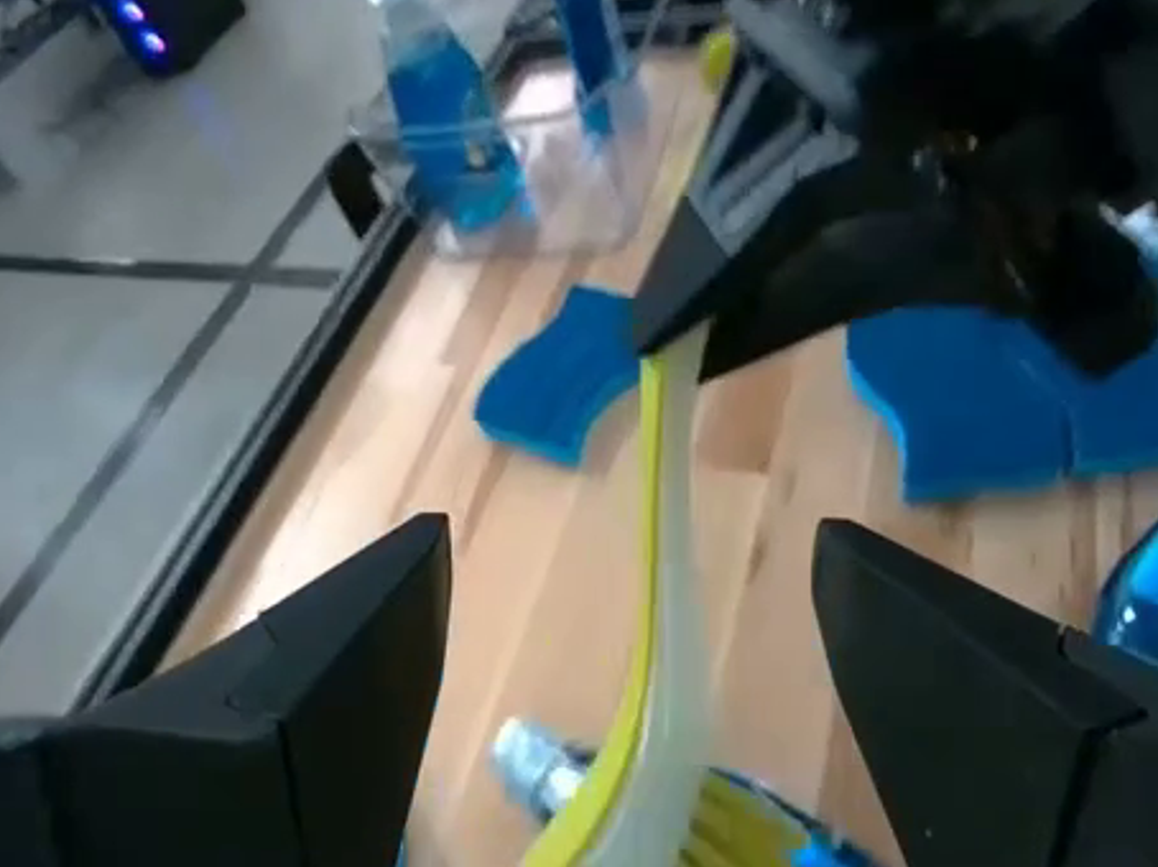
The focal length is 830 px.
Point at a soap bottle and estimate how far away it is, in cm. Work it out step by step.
Location: (455, 144)
Endpoints: (392, 101), (481, 71)
Size in the image = sqrt((481 - 392)**2 + (101 - 71)**2) = 94 px
Physical size ~ 6.1 cm
Depth = focal length * physical size / size in the image = 830 * 6.1 / 94 = 53.9 cm
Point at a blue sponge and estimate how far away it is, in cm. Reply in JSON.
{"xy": [570, 371], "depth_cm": 44.6}
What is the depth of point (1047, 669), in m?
0.067
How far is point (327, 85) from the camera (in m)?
2.805
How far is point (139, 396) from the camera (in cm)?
203.4
